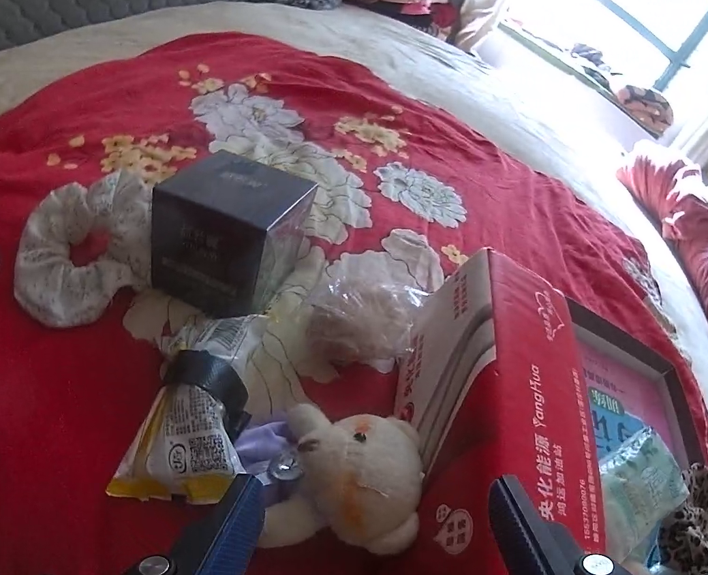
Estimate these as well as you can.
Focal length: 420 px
The dark framed tray at pixel [658, 369]: how much farther than the surface at [373, 474]? Use cm.

21.2 cm

In this picture, how far from the camera is the surface at [342, 147]? Use cm.

44.8 cm

I want to know how far the red tissue box at pixel [512, 424] is from the camera. Use cm.

14.1 cm

Range to the green tissue pack at pixel [638, 485]? Use cm.

16.0 cm

depth of the surface at [128, 187]
Use cm.

23.2 cm

What's the camera depth reading for the leopard scrunchie at pixel [692, 519]? Use cm.

16.2 cm

Find which of the small cream teddy bear at pixel [351, 482] and the surface at [90, 406] lies farther from the camera.

The surface at [90, 406]

